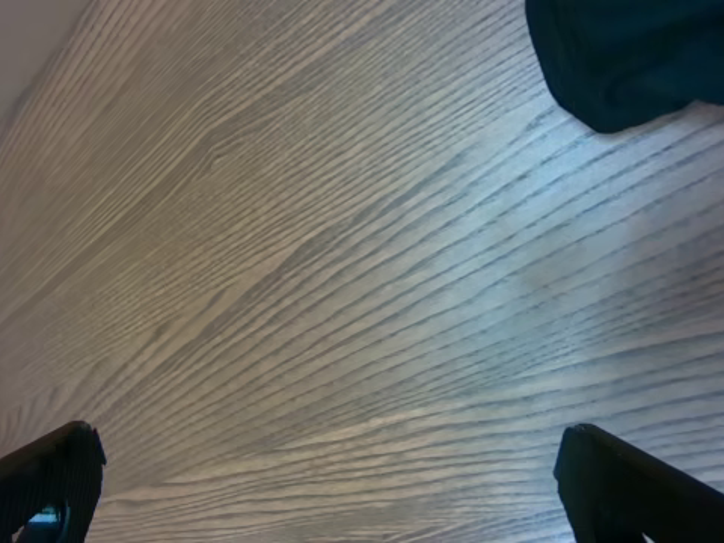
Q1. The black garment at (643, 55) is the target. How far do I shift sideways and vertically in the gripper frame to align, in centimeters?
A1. 12.1 right, then 6.9 up

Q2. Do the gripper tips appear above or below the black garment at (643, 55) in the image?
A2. below

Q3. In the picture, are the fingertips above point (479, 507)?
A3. yes

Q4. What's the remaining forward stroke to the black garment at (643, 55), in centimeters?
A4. 13.5

